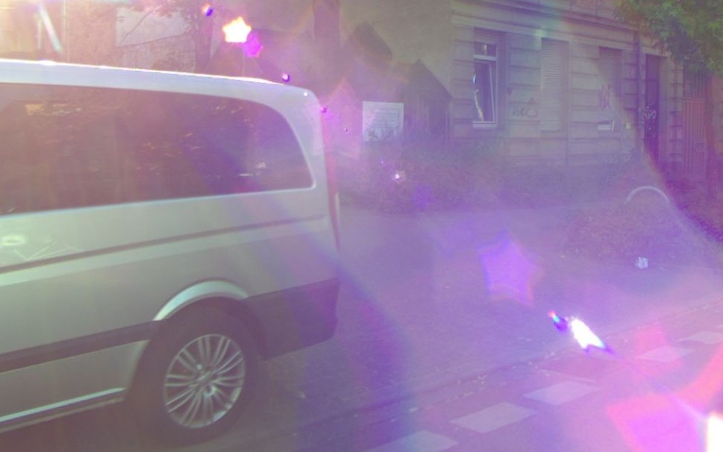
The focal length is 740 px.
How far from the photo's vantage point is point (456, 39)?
14.7 meters

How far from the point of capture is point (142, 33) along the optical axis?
25106 mm

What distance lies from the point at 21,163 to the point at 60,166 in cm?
17

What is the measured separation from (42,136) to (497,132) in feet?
43.9

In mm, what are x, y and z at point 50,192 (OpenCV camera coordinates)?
(-1381, -147, 3293)

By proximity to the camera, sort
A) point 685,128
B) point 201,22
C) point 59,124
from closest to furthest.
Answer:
point 59,124, point 201,22, point 685,128

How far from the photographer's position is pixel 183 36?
23.0m

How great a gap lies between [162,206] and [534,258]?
601 cm

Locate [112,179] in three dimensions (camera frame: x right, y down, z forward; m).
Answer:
(-1.14, -0.21, 3.39)

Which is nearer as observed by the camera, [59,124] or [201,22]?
[59,124]

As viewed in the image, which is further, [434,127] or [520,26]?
[520,26]

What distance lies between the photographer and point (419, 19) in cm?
1522

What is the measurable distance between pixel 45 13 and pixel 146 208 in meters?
29.9

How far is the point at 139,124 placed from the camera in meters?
3.59

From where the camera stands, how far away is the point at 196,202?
3.74m

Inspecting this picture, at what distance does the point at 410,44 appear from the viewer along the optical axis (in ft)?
50.8

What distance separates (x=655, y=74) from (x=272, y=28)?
10.8 metres

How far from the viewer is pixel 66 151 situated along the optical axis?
10.9 feet

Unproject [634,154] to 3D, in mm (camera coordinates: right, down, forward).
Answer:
(6299, -1591, 17013)

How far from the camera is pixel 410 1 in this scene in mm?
15372

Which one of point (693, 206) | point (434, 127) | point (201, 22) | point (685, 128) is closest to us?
point (693, 206)

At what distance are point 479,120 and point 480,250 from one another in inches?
283
